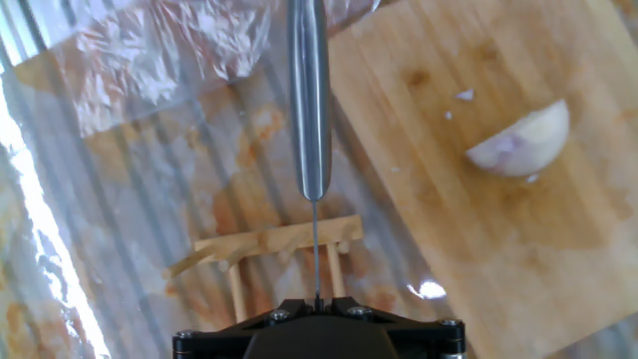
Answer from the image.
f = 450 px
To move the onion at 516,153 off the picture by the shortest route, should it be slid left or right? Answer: Right
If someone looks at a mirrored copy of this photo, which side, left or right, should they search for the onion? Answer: Left
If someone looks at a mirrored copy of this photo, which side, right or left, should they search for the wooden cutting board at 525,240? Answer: Left
